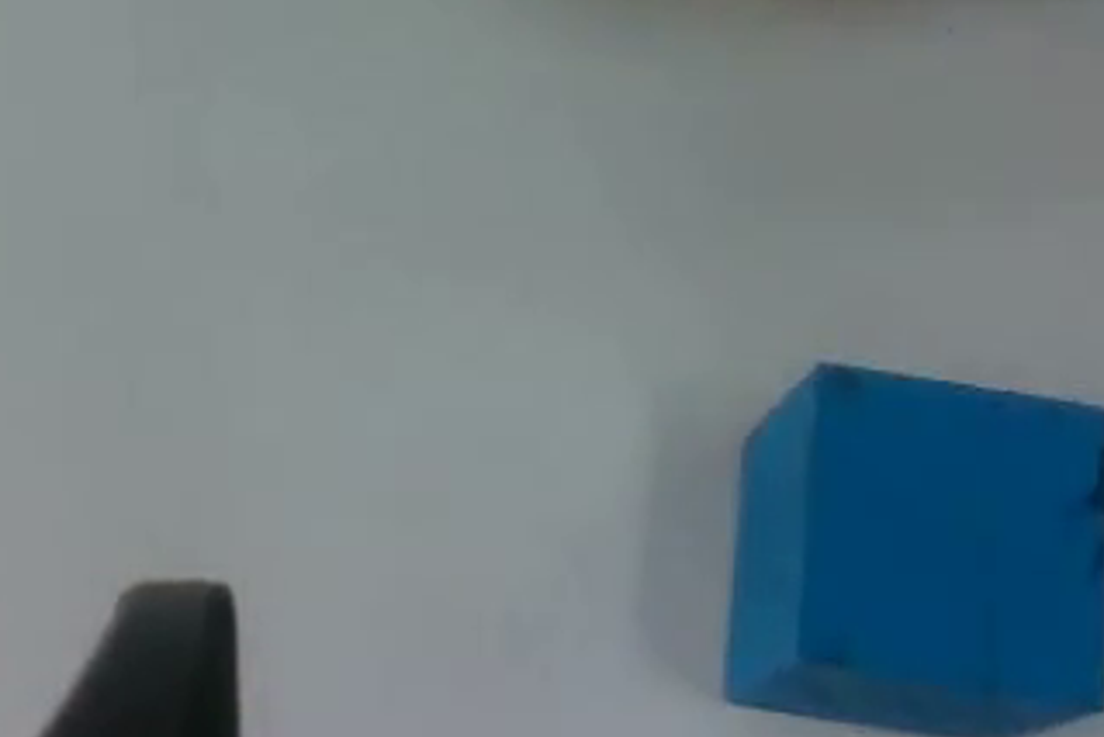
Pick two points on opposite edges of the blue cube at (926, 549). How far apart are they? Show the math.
Real size ~ 5.9 cm
Endpoints: (912, 730), (939, 382)
Apparent size = sqrt((939 - 912)**2 + (730 - 382)**2) = 349 px
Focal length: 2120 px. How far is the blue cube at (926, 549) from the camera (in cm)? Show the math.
Distance = focal length * real size / apparent size = 2120 * 5.9 / 349 = 35.8 cm
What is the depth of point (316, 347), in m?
0.396
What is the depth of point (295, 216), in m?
0.406
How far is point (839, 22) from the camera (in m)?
0.428
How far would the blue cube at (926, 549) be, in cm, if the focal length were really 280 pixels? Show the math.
Distance = focal length * real size / apparent size = 280 * 5.9 / 349 = 4.7 cm
